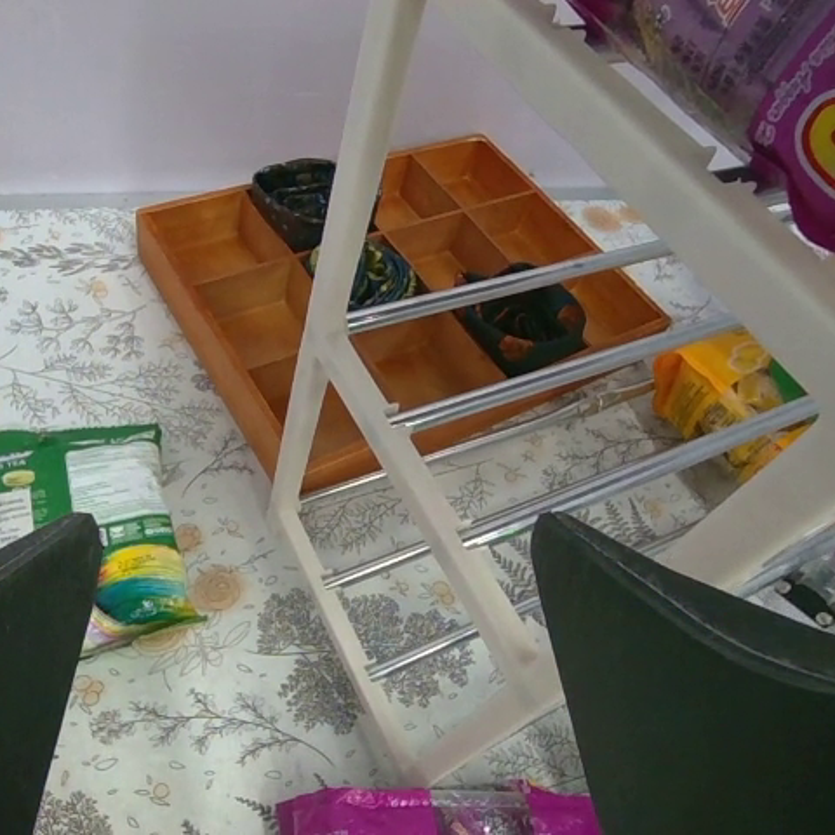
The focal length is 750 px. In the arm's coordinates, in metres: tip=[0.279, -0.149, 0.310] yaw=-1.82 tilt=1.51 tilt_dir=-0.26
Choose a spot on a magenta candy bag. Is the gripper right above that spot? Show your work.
Magenta candy bag: at (769, 65)
Going straight down, the gripper lands at: (223, 802)
Gap right in the image ≈ 0.071 m
Gap up in the image ≈ 0.059 m
Image right, in the arm's axes = (cos(yaw), sin(yaw)) = (cos(-1.82), sin(-1.82)) = (-0.247, -0.969)
Image up, in the arm's axes = (-sin(yaw), cos(yaw)) = (0.969, -0.247)
Move = gap right × image right + gap up × image up = 0.071 × (-0.247, -0.969) + 0.059 × (0.969, -0.247) = (0.040, -0.083) m
New position = tip + move = (0.279, -0.149) + (0.040, -0.083) = (0.319, -0.232) m
Distance to move = √(0.040² + (-0.083)²) = 0.092 m
Lined up (within 0.02 m)? 0.092 ≥ 0.02, so no
